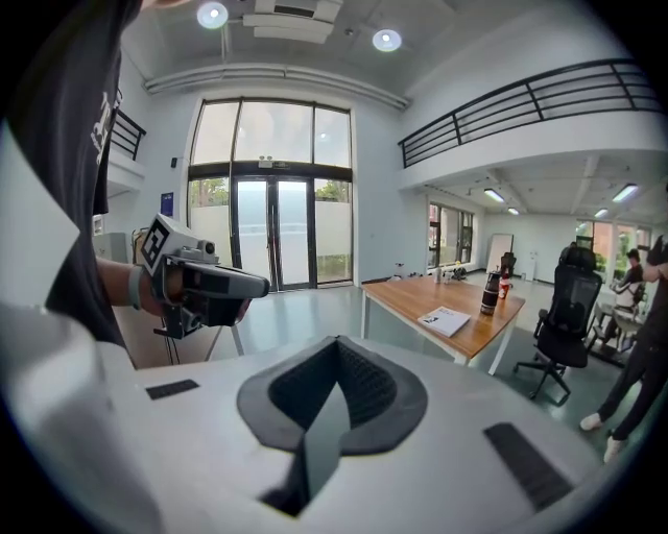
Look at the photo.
Ranking the point at [319, 235] and the point at [249, 232] by depth, the farther comes out as the point at [319, 235].
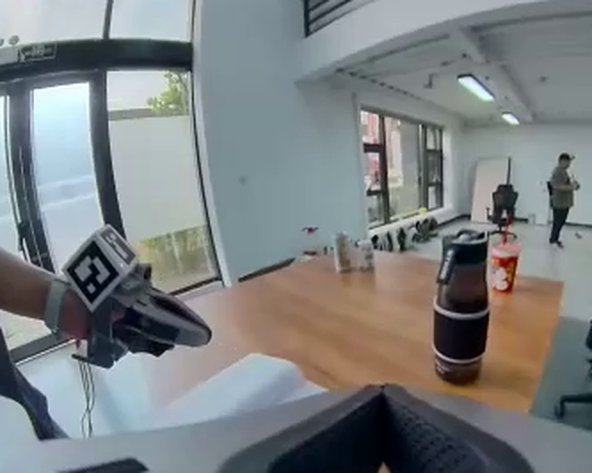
Ranking the point at [335, 22] and the point at [390, 171] by depth, the farther comes out as the point at [390, 171].
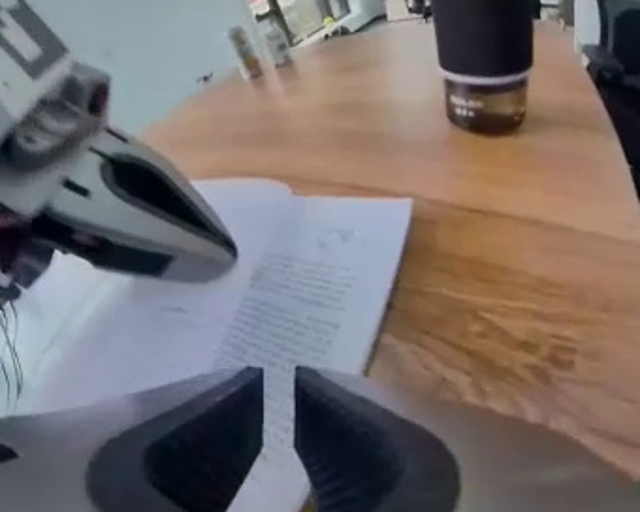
Ranking the point at [524, 349] and the point at [115, 27] by depth, the farther comes out as the point at [115, 27].
